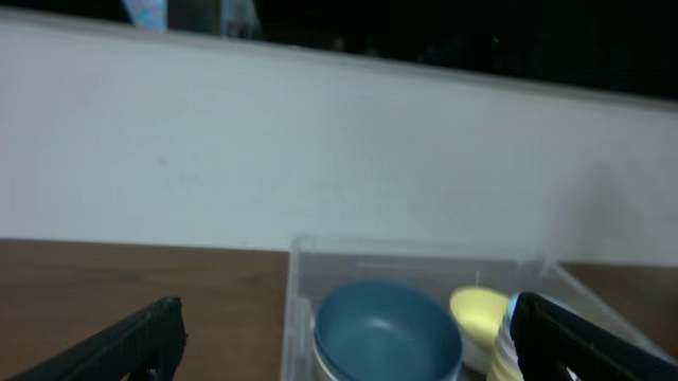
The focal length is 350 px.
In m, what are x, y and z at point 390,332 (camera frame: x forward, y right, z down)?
(0.445, 0.065, 0.184)

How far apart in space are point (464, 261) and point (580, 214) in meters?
0.416

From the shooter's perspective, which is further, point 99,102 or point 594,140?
point 594,140

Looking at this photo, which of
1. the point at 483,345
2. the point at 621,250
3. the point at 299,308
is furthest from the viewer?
the point at 621,250

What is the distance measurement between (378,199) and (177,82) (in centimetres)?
40.6

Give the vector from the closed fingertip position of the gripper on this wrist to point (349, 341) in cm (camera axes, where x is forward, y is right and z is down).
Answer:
(33.2, 1.2, 15.4)

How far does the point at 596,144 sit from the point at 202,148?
0.765 metres

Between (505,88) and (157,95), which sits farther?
(505,88)

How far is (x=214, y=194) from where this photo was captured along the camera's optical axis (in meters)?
0.626

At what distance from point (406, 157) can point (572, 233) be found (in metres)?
0.445

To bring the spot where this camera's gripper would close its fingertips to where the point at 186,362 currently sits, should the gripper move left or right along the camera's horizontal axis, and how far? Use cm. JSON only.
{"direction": "left", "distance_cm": 18.8}

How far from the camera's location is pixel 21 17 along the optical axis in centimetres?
49.5

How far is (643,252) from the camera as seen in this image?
2.681 feet

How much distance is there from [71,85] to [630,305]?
1.071 metres

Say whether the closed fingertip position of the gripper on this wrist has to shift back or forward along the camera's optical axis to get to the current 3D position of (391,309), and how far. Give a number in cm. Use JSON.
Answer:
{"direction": "forward", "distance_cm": 35.5}

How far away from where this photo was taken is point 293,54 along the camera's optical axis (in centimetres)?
55.7

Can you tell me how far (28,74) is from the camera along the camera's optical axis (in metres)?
0.521

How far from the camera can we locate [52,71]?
0.523 metres

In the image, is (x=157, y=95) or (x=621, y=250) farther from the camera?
(x=621, y=250)

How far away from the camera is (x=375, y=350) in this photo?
0.429 meters

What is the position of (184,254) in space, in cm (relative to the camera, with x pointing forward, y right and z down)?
(62.8, -28.5, 11.7)

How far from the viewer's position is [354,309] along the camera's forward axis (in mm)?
441

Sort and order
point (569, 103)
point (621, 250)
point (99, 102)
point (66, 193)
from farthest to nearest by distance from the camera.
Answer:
point (621, 250), point (569, 103), point (66, 193), point (99, 102)

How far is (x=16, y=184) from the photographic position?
0.576 meters

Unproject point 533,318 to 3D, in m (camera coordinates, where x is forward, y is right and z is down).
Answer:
(0.078, 0.044, 0.029)

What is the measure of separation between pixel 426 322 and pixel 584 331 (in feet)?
1.288

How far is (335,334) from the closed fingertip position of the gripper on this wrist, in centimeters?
35.1
